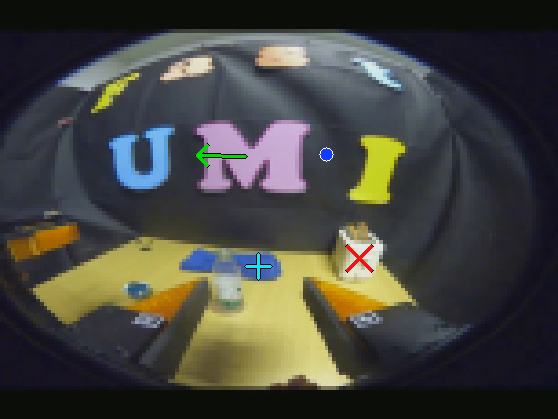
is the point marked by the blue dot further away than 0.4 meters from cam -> yes
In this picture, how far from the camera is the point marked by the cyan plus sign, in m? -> 0.614
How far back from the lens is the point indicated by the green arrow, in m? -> 0.583
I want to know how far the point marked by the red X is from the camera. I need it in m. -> 0.509
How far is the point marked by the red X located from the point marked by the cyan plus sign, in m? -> 0.339
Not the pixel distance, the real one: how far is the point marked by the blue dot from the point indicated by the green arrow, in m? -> 0.450
